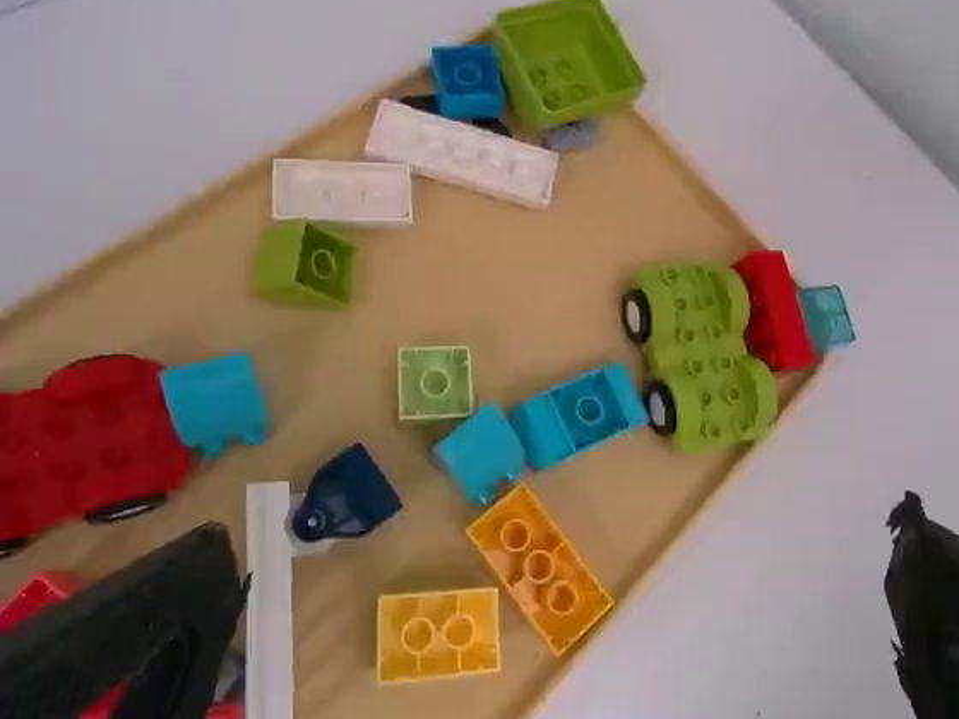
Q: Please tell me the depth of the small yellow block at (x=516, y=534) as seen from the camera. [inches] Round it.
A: 11 in
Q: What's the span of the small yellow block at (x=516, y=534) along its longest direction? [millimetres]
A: 65 mm
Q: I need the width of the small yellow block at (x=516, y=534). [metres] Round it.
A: 0.03 m
